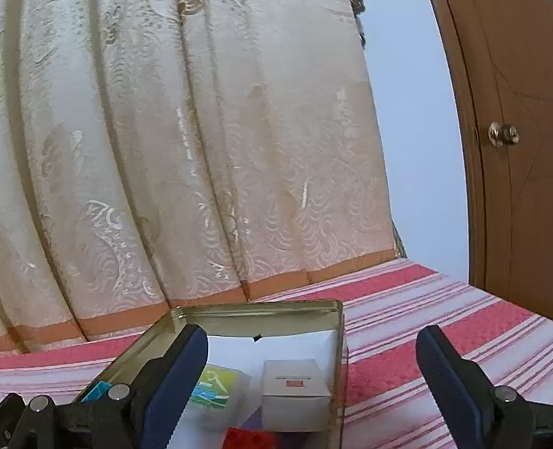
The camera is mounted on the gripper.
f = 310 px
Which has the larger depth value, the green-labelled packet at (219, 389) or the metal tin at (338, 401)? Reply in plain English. In this photo, of the green-labelled packet at (219, 389) and the metal tin at (338, 401), the more distant one is the green-labelled packet.
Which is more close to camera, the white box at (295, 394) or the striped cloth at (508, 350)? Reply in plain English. Of the two, the white box at (295, 394) and the striped cloth at (508, 350), the one nearest the camera is the white box.
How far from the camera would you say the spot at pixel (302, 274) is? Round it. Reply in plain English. The spot at pixel (302, 274) is at a depth of 0.46 m.
